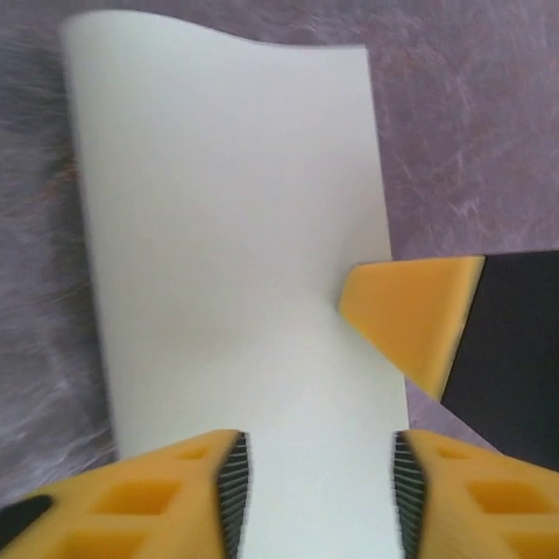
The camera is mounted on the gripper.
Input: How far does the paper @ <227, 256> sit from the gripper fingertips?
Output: 0.08 m.
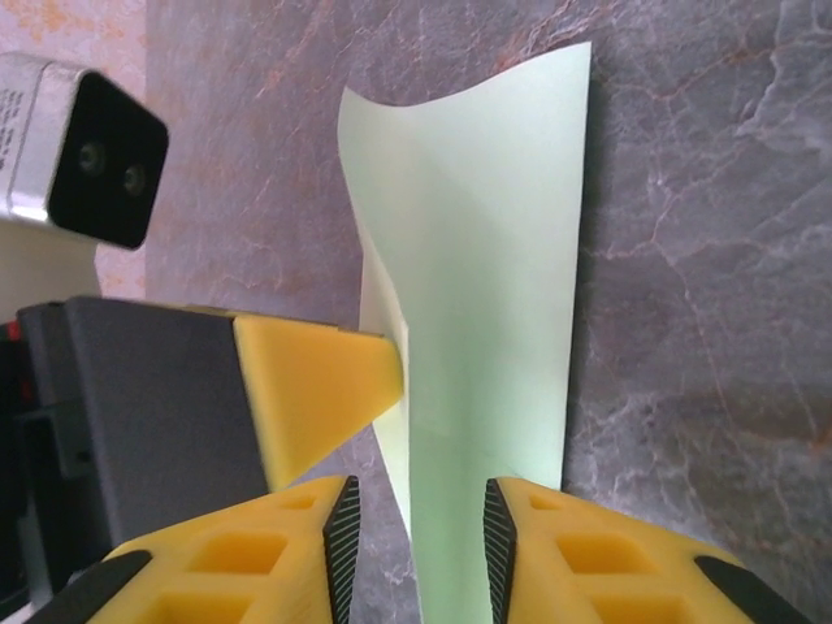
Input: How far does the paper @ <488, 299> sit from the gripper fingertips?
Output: 0.06 m.
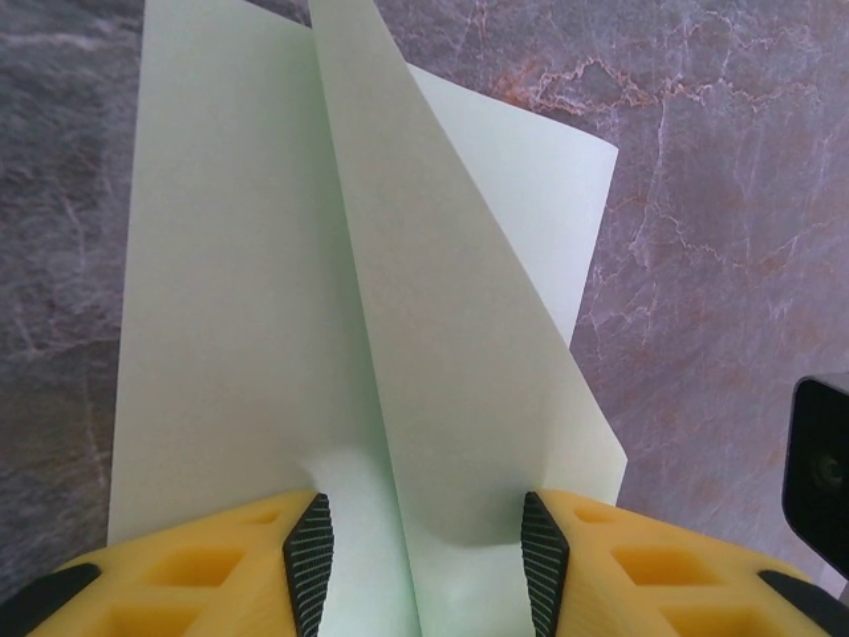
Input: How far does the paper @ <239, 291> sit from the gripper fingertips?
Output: 0.05 m.
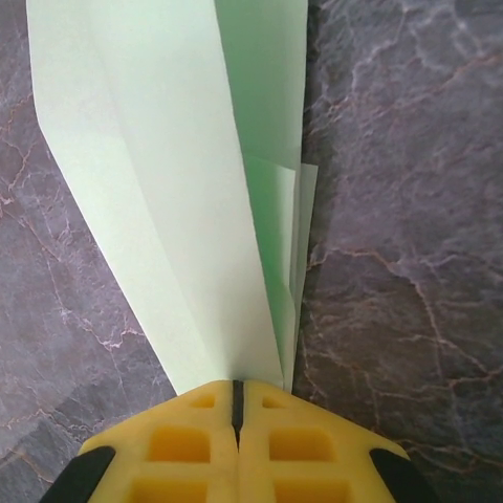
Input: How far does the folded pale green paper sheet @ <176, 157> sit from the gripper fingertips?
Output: 0.06 m.
